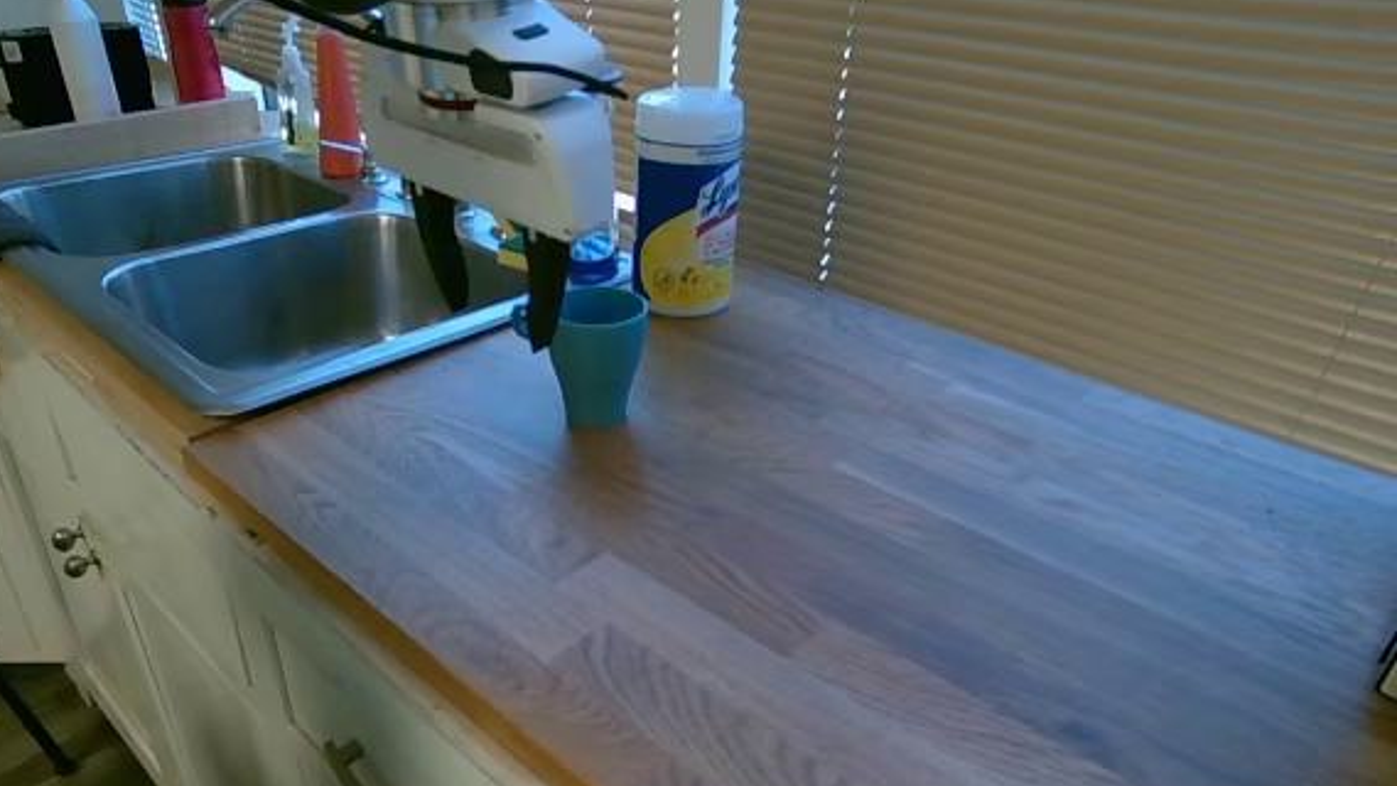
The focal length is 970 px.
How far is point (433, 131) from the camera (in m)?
0.591
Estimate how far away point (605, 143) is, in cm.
53.7
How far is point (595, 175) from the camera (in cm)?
53.7
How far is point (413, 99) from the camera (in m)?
0.589
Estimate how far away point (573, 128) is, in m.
0.519
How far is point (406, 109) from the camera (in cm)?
60.2
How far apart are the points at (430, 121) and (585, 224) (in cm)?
13.0
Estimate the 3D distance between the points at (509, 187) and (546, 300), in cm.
8.0
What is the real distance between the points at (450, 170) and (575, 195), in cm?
10.8
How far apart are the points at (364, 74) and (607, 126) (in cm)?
18.1
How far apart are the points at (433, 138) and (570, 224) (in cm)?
11.9
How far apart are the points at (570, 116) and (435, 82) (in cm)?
7.9
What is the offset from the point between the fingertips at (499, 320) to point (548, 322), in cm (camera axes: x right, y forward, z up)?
3.7, -3.8, -0.7
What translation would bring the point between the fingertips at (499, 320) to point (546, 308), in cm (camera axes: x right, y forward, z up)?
3.6, -4.9, 0.1
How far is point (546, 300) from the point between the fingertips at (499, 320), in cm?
6.5
